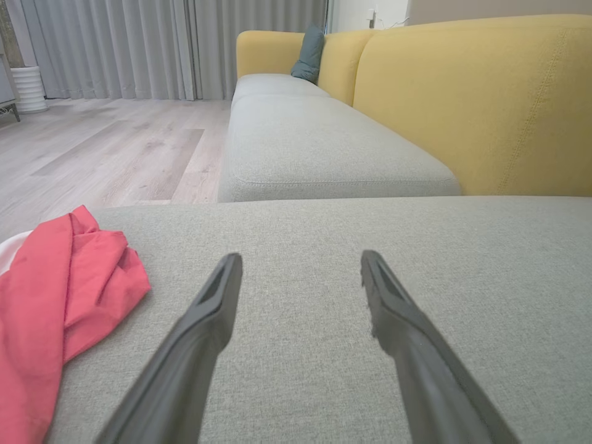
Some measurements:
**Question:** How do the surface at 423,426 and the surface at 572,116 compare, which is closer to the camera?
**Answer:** the surface at 423,426

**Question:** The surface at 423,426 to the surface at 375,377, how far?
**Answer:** 16.8cm

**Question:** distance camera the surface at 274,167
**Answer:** 66.4cm

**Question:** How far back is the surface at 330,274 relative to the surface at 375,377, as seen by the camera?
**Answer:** 9.1cm

